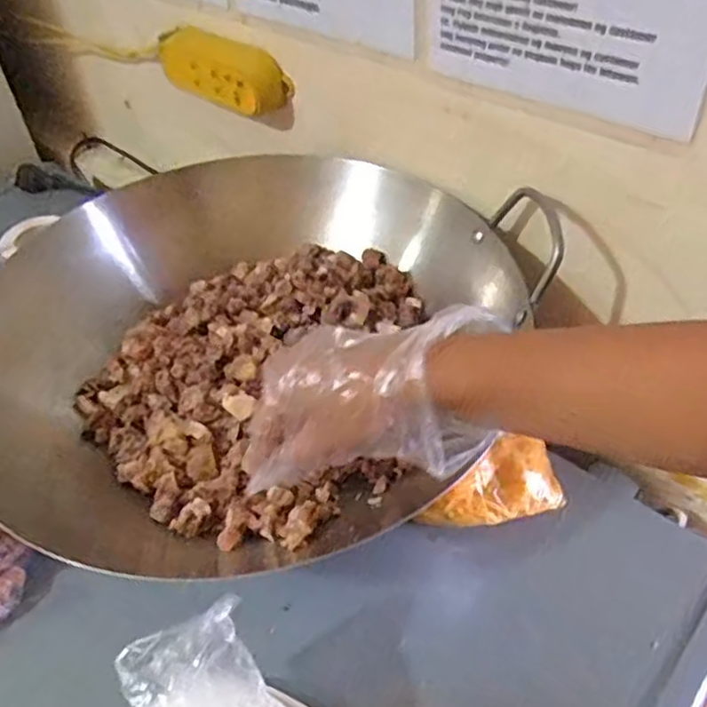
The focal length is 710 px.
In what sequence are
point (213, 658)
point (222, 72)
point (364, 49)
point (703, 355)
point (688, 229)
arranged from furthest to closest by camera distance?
1. point (222, 72)
2. point (364, 49)
3. point (688, 229)
4. point (213, 658)
5. point (703, 355)

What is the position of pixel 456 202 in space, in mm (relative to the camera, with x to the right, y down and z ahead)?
(89, -130, 610)

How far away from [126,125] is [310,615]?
744mm

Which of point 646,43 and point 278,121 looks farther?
point 278,121

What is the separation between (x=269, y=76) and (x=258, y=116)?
0.137 ft

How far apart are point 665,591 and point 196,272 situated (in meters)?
0.48

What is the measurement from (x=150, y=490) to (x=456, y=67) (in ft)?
1.31

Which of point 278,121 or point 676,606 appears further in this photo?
point 278,121

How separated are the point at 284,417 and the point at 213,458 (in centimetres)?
13.4

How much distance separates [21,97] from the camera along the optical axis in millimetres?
1021

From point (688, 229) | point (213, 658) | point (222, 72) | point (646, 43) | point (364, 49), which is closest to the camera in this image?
point (213, 658)

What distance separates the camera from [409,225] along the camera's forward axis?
653 millimetres

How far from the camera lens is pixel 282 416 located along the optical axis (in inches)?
16.92

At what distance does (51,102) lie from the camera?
1.01m

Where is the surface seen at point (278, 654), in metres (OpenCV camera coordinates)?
(-0.051, 0.204, 0.480)

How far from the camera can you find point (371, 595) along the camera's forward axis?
50.8 cm

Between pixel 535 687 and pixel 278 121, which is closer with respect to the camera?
pixel 535 687

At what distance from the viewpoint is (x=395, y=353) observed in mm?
392

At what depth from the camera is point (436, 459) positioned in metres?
0.38

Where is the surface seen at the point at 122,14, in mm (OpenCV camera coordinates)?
(-274, -402, 838)

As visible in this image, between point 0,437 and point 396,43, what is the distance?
1.427 feet

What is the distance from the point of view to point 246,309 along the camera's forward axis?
2.010 feet

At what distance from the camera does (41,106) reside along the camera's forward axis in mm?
1022
